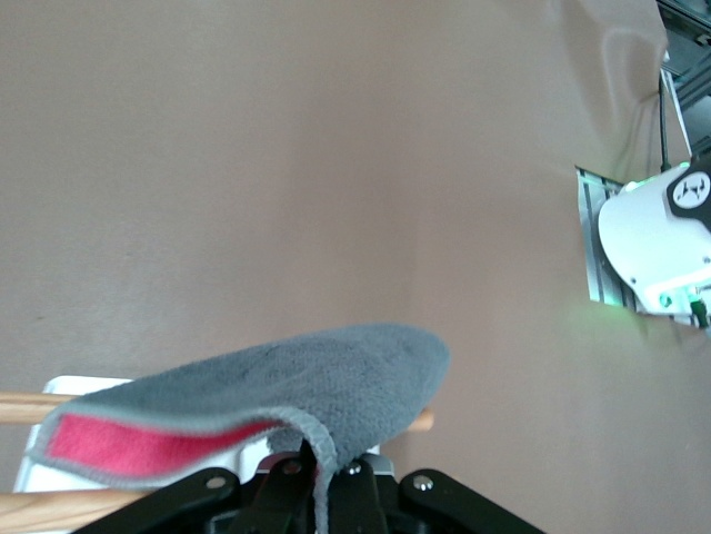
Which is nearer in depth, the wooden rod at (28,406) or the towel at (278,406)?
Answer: the towel
